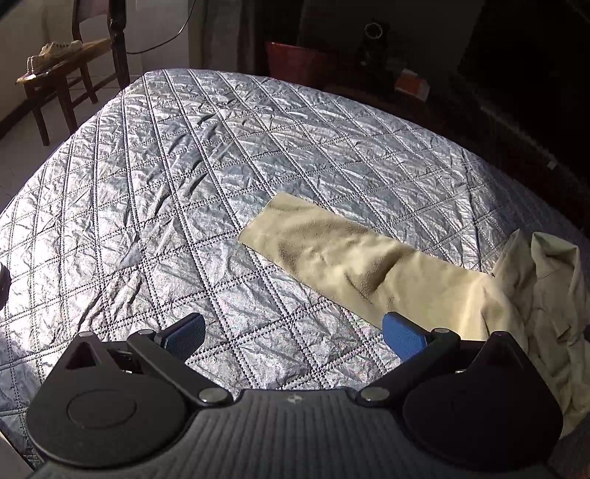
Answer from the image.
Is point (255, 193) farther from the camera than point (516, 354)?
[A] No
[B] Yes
[B]
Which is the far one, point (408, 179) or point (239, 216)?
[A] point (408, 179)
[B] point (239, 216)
[A]
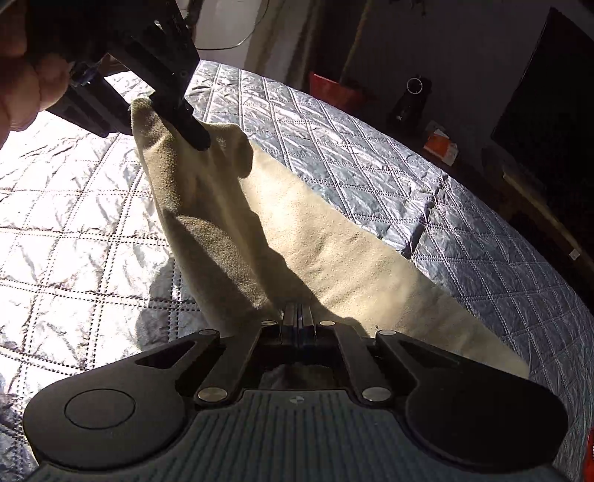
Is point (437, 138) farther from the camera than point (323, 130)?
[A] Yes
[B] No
[A]
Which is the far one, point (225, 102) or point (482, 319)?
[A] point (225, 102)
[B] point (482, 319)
[A]
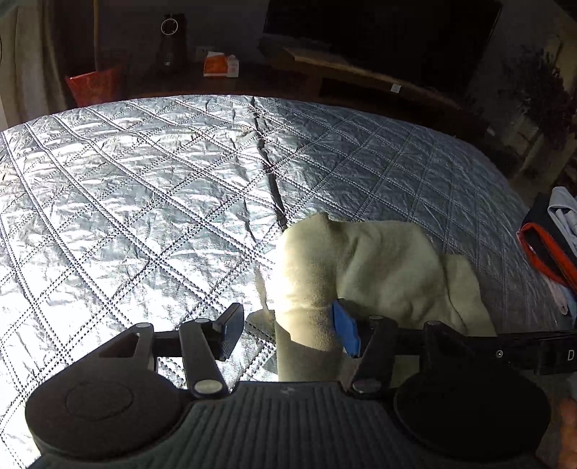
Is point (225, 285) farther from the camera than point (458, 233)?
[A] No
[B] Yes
[A]
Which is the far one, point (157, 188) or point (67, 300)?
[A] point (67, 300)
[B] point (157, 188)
[B]
